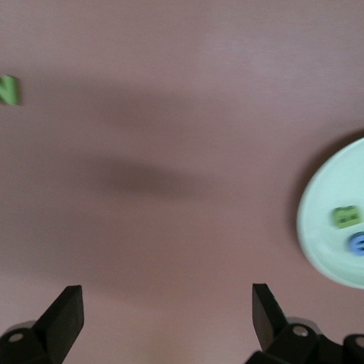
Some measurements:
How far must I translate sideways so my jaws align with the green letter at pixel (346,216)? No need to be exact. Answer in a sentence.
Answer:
I need to move sideways to line up with the green letter at pixel (346,216), and the move is 206 millimeters to the right.
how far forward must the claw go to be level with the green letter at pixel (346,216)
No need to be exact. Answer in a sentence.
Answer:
The forward offset of the green letter at pixel (346,216) from the gripper's fingertips along the tool axis is 189 millimeters.
